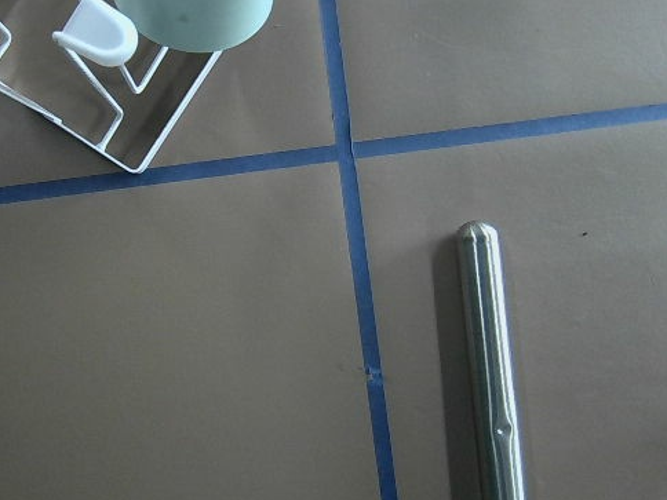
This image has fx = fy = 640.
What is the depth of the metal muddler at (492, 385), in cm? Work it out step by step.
True size: about 2.2 cm
Edges: (473, 387), (513, 384)
Size in pixels = sqrt((513 - 473)^2 + (387 - 384)^2) = 40 px
Distance from the camera = focal length * true size / size in pixels = 640 * 2.2 / 40 = 35.2 cm
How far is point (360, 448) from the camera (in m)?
0.379
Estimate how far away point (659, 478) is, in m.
0.384
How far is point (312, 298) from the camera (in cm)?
37.8
